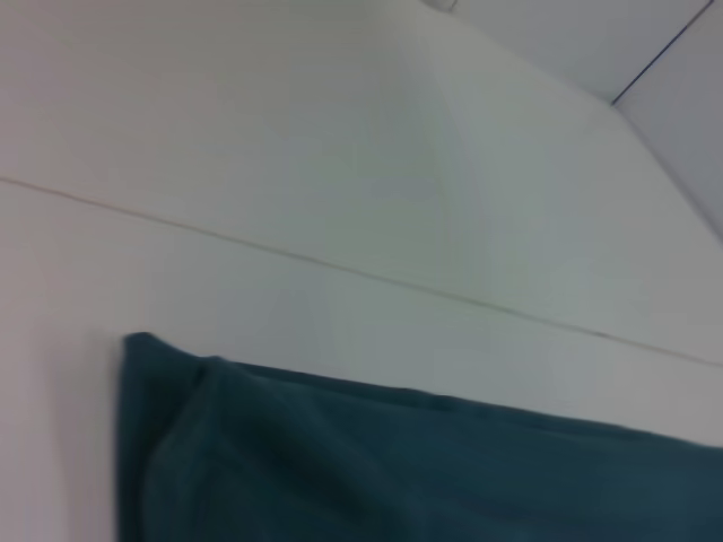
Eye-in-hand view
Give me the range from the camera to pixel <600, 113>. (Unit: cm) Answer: 111.8 cm
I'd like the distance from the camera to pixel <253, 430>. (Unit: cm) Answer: 30.2 cm
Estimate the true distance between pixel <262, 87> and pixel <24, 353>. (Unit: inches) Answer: 12.8 in
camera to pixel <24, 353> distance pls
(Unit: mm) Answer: 276 mm
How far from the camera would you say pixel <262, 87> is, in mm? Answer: 540 mm
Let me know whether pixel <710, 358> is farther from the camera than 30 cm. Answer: Yes
